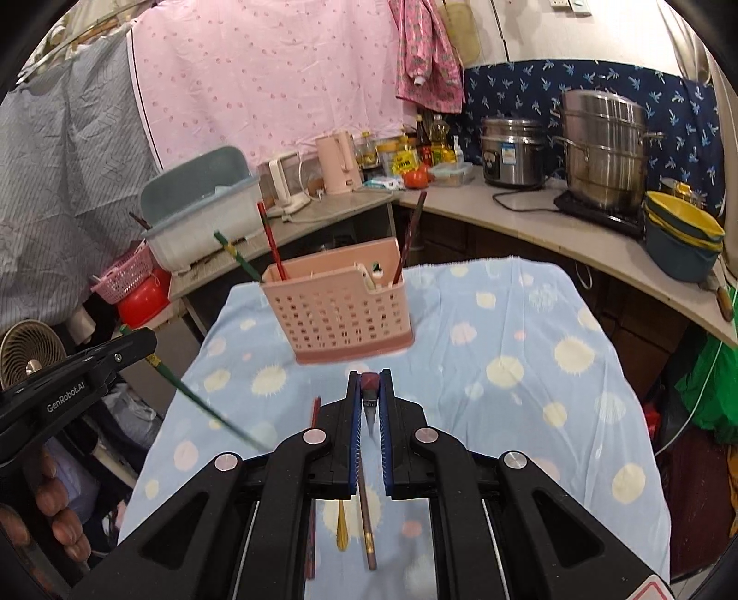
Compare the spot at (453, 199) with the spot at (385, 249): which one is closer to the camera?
The spot at (385, 249)
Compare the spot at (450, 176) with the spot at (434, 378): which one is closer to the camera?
The spot at (434, 378)
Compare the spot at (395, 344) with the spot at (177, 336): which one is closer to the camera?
The spot at (395, 344)
